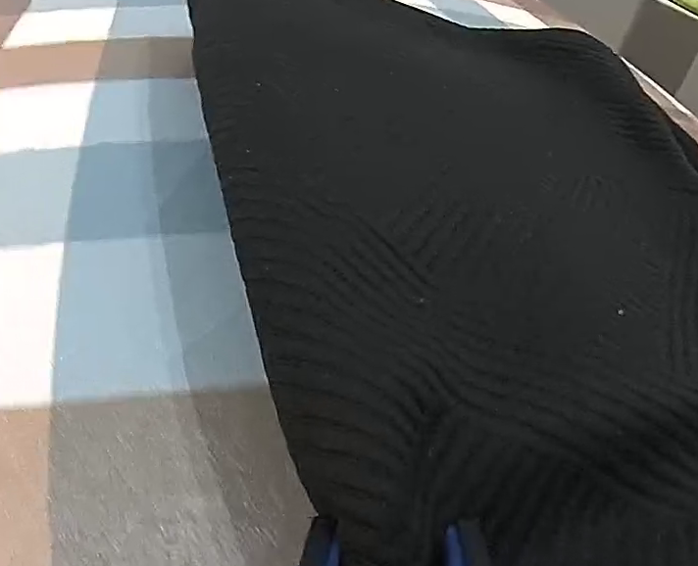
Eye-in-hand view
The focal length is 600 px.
Seen from the camera, the surface at (264,98) lies at a depth of 0.237 metres.
Of the surface at (647,458) and the surface at (624,123), the one with the larger depth is the surface at (624,123).
Seen from the camera, the surface at (659,563) lies at a depth of 0.133 metres.
The distance between the lens and the surface at (70,435) is 0.151 metres.
Judging by eye, the surface at (176,475) is 0.149 metres from the camera.
The surface at (402,228) has a depth from the camera of 0.202 metres.
The real-world distance between the surface at (70,435) and the surface at (264,98) is approximately 0.149 metres.
Straight-line distance, the surface at (647,458) to the surface at (624,123): 0.224 metres.
